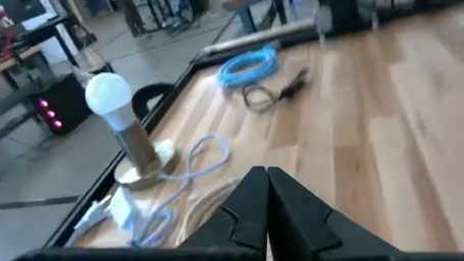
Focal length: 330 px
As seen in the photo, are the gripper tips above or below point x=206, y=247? Above.
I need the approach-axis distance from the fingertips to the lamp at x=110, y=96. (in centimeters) Around 31.5 cm.
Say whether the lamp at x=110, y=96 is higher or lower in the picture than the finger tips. Higher.
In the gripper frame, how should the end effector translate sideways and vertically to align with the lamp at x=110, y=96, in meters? 0.177 m to the left, 0.048 m down.
